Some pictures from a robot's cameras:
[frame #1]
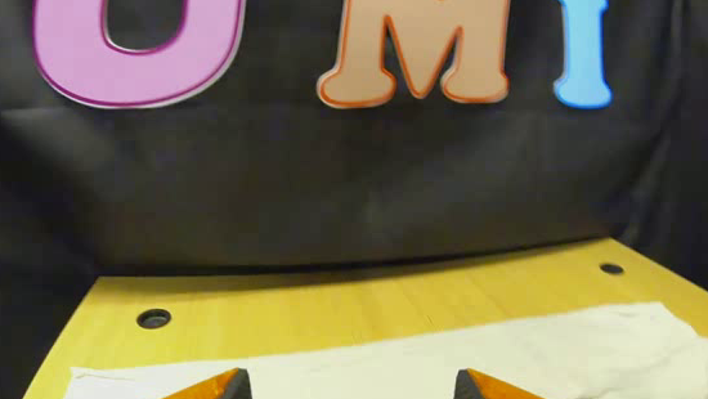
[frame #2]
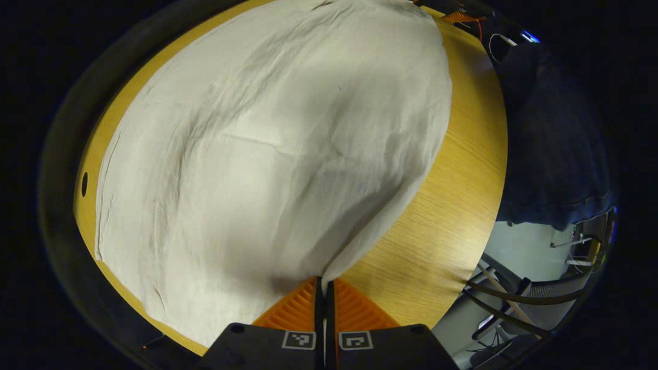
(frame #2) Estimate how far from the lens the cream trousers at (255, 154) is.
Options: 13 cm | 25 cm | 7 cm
13 cm
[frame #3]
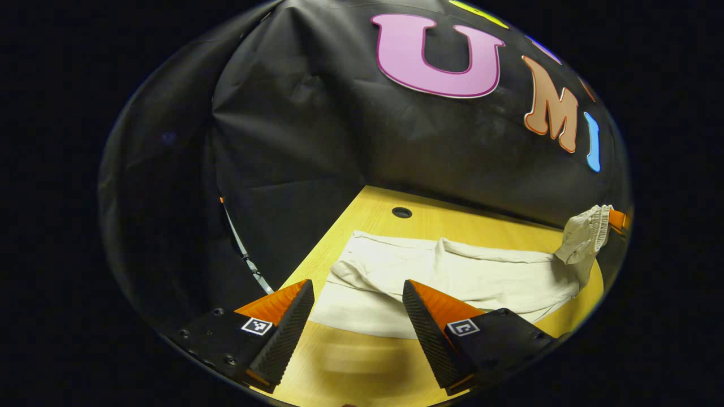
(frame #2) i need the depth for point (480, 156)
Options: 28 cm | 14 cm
14 cm
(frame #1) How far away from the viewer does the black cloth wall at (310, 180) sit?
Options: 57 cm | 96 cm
57 cm
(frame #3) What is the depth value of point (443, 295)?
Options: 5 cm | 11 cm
11 cm
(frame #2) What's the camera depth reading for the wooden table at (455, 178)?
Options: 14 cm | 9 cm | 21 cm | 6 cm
14 cm
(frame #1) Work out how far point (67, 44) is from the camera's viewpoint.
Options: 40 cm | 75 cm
40 cm
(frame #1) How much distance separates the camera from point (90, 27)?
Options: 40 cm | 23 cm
40 cm
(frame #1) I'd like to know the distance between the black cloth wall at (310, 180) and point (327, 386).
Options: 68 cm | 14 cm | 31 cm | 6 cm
31 cm
